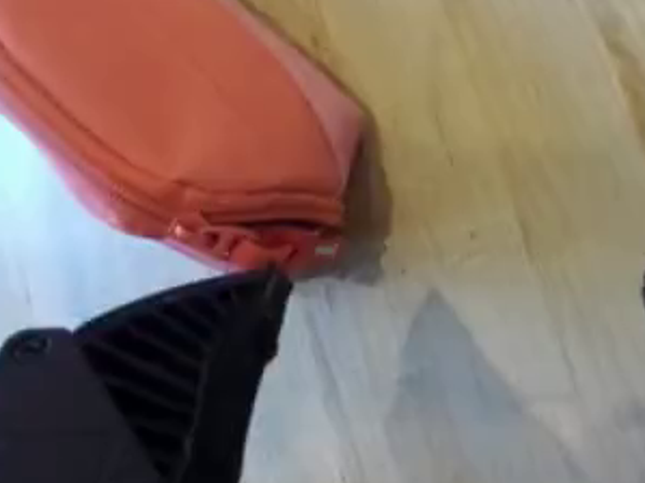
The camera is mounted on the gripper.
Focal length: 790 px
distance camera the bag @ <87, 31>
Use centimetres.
Roughly 25.3 centimetres
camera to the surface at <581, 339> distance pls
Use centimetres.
Roughly 23.5 centimetres
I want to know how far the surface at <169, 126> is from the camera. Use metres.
Roughly 0.238 metres
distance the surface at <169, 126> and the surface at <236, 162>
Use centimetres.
Roughly 2.1 centimetres
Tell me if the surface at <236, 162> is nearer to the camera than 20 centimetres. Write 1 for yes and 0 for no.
0
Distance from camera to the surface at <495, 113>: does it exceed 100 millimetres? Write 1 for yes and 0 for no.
1
